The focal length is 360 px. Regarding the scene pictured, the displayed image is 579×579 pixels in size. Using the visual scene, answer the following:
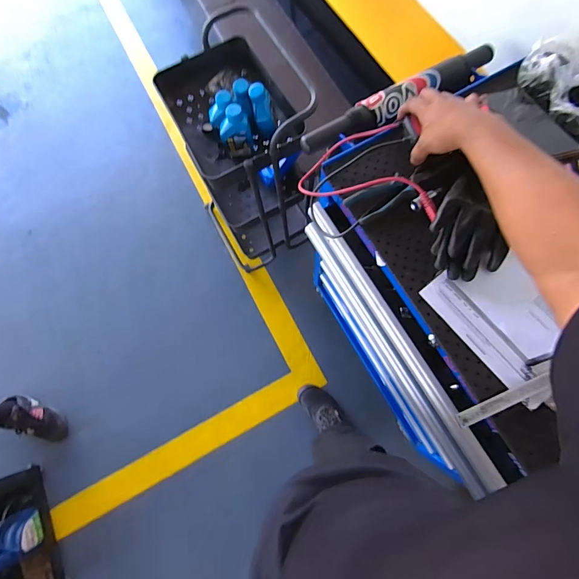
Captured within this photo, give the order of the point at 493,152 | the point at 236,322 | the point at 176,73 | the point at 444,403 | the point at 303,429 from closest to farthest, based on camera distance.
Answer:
the point at 493,152
the point at 444,403
the point at 176,73
the point at 303,429
the point at 236,322

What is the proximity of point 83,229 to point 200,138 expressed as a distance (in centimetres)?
98.2

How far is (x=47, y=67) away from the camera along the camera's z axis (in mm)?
1730

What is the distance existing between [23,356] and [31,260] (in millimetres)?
419

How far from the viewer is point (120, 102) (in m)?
1.69

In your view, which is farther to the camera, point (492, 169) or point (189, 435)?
point (189, 435)

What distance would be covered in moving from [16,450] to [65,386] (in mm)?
245

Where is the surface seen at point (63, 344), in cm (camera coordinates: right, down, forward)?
(-92.0, 21.6, 145.0)

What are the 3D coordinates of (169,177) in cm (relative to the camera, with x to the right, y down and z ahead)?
(-57.3, -53.7, 164.4)

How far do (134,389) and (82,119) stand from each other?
133.1 cm

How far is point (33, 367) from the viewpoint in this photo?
1.41 m

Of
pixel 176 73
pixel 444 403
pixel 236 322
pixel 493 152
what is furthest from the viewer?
pixel 236 322

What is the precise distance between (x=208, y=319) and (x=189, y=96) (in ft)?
2.84

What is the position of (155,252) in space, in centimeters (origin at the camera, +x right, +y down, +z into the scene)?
(-60.9, -17.1, 158.7)

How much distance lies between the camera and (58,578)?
1.23m

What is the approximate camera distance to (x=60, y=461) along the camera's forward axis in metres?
1.37

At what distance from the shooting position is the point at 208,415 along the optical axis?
1.44m

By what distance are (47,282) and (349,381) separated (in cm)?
133.3

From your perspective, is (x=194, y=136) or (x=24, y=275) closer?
(x=194, y=136)

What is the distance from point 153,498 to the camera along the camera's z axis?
55.13 inches

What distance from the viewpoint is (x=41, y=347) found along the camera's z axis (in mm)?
1426

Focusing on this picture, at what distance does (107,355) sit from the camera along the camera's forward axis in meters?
1.46

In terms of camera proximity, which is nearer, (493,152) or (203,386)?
(493,152)
